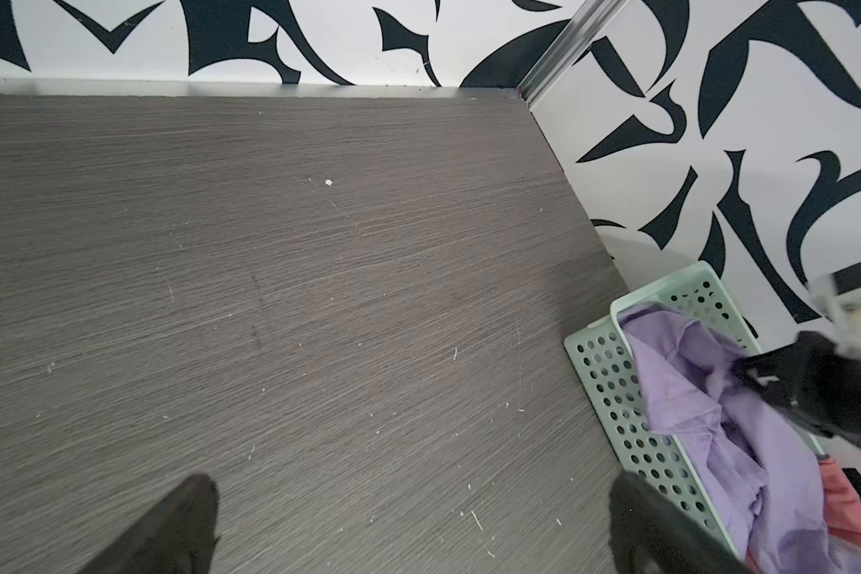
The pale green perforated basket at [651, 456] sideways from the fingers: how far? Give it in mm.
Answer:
Maybe 252 mm right.
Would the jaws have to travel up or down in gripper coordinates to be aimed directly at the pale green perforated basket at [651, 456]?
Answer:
Move the gripper down.
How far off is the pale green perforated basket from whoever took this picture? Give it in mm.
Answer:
The depth is 417 mm.
